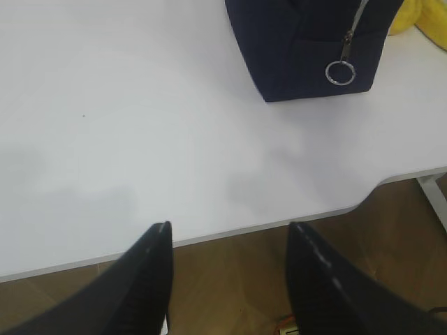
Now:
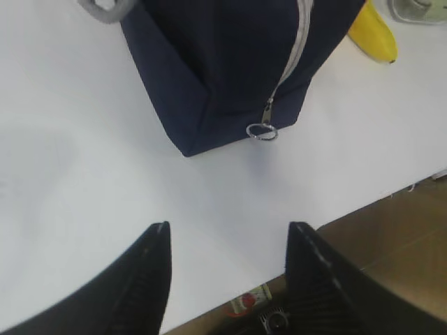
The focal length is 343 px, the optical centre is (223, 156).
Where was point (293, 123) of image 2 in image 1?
[368, 88]
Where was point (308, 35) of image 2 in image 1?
out of view
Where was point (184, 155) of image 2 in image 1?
[265, 100]
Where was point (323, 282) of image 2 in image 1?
on the gripper
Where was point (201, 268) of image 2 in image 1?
[273, 188]
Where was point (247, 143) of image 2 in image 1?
[324, 101]
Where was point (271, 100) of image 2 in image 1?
[351, 34]
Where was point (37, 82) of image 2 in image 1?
[160, 42]
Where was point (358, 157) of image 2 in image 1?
[434, 126]
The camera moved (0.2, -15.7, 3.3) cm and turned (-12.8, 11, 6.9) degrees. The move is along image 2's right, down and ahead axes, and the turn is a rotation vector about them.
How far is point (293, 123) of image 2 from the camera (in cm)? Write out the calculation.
In image 1: (368, 88)
Lens distortion: small
With the camera's turn undone = (368, 88) rotated by (12.8, -11, -6.9) degrees = (289, -4)
Parallax in y = -4 − 123 = -127 px
Pixels from centre = -4 − 156 = -160 px
Depth = (focal length × move down − pixels from centre × move ahead) / parallax = (343 × (-15.7) − (-160) × 3.3) / (-127) = (-5385.1 − (-528)) / (-127) = -4857.1 / (-127) = 38.2 cm
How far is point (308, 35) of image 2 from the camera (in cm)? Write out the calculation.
In image 1: out of view, so can't triangulate
Estimated depth ≈ 22.6 cm
